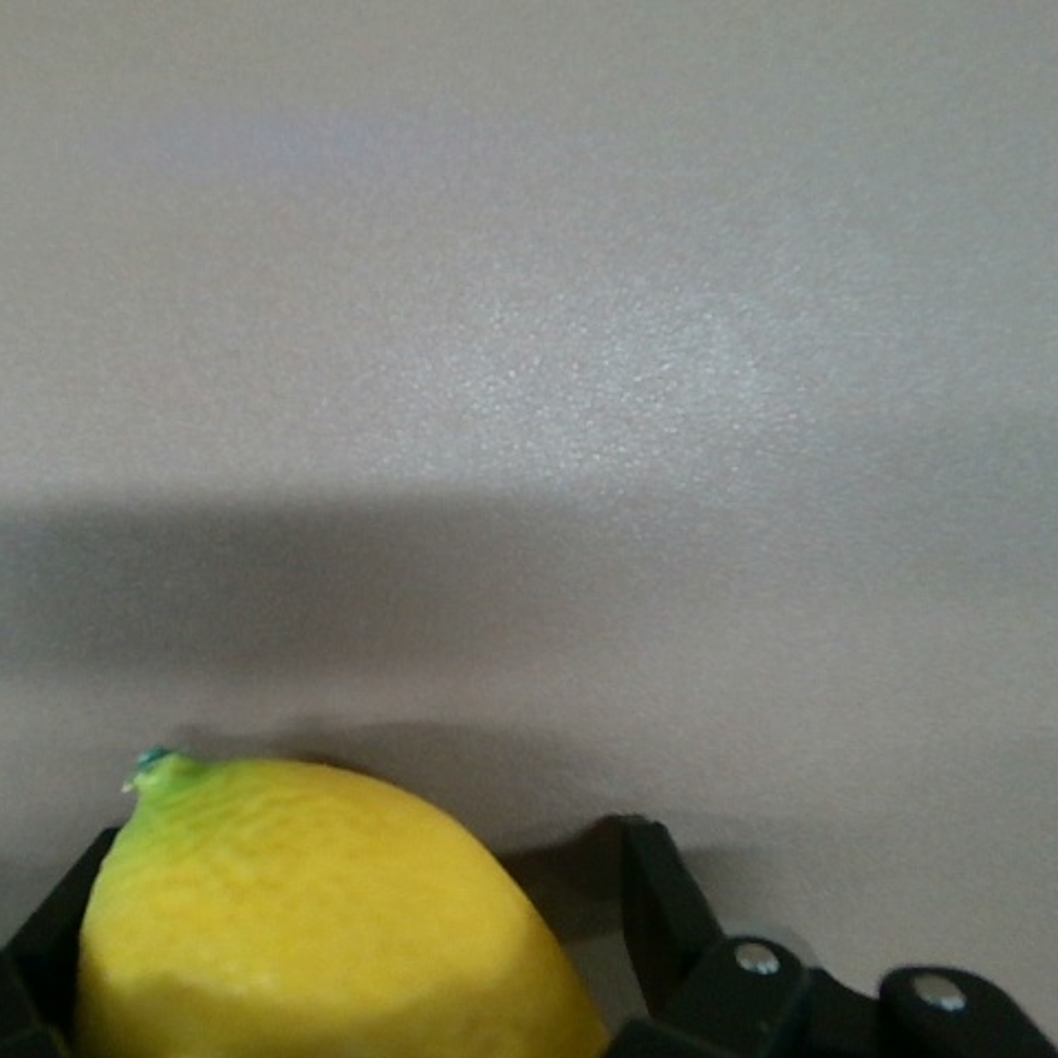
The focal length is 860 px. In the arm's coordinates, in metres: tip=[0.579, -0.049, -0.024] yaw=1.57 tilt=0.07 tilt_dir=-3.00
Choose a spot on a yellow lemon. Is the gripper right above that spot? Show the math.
Yellow lemon: at (318, 913)
Going straight down, the gripper lands at: (387, 842)
Gap right in the picture ≈ -0.005 m
Gap up in the picture ≈ 0.014 m (measured in the arm's xy plane; from this camera angle, the point appears below the landing spot)
Picture right, in the arm's axes = (cos(yaw), sin(yaw)) = (cos(1.57), sin(1.57)) = (0.001, 1.000)
Picture up, in the arm's axes = (-sin(yaw), cos(yaw)) = (-1.000, 0.001)
Move = gap right × picture right + gap up × picture up = -0.005 × (0.001, 1.000) + 0.014 × (-1.000, 0.001) = (-0.014, -0.005) m
New position = tip + move = (0.579, -0.049) + (-0.014, -0.005) = (0.565, -0.054) m
Distance to move = √((-0.014)² + (-0.005)²) = 0.015 m
Lined up (within 0.02 m)? 0.015 < 0.02, so yes
